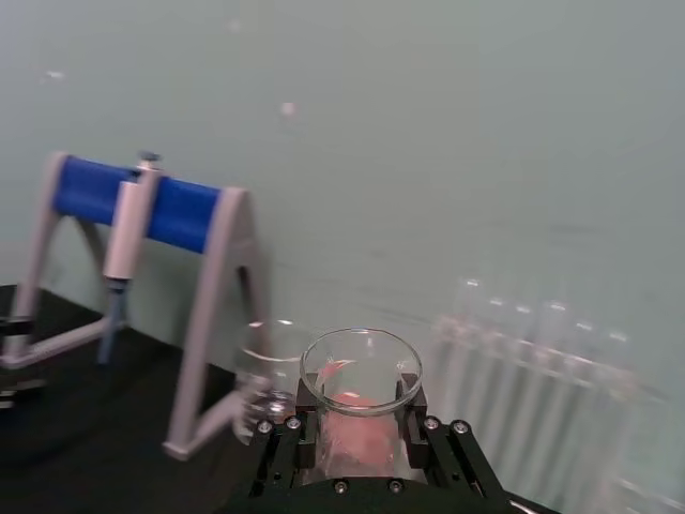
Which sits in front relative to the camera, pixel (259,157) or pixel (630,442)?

Measured from the camera, the closer of pixel (259,157) and pixel (630,442) is pixel (630,442).

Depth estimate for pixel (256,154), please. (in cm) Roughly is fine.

The estimated depth of pixel (256,154) from the camera is 50cm.

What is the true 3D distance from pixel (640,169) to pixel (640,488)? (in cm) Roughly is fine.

Pixel (640,488) lies at a distance from pixel (640,169) of about 29cm.

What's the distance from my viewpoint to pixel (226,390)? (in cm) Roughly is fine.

Along the camera's viewing axis, pixel (226,390) is 55cm out.

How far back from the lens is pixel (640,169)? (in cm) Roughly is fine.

The camera is separated from pixel (640,169) by 33cm.

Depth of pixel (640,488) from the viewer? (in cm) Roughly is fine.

The range from the camera to pixel (640,488) is 38cm.

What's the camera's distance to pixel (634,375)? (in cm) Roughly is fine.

Along the camera's viewing axis, pixel (634,375) is 37cm out.

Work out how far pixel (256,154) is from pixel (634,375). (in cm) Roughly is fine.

Between pixel (256,154) and pixel (634,375), the distance is 44cm.

